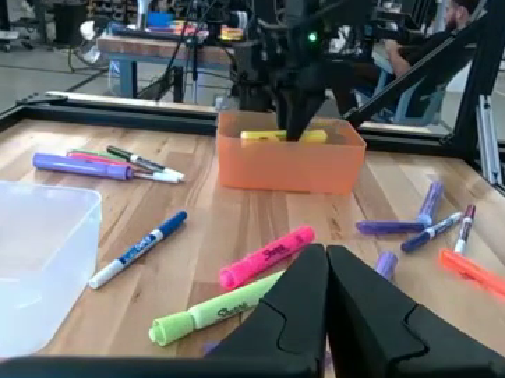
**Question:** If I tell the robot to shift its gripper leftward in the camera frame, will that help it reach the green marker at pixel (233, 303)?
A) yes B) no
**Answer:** A

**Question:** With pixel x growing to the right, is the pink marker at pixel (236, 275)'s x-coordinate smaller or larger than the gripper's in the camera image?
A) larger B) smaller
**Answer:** B

